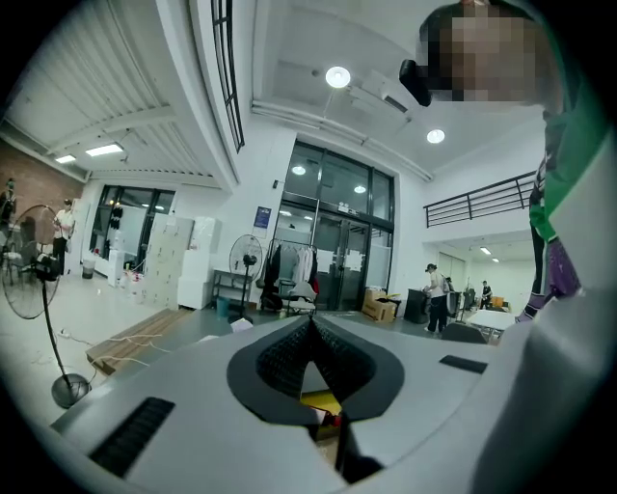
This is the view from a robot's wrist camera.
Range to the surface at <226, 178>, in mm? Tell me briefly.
Seen from the camera, the surface at <226, 178> lies at a depth of 2379 millimeters.
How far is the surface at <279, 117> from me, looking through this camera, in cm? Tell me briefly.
The distance between the lens and the surface at <279, 117> is 315 centimeters.
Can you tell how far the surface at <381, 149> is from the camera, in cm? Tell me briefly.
The surface at <381, 149> lies at roughly 392 centimeters from the camera.
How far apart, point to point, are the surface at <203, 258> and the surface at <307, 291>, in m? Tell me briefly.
The distance of the surface at <203, 258> from the surface at <307, 291> is about 2.07 meters.
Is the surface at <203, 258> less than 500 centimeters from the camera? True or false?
True.
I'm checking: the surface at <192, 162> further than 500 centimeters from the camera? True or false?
False.
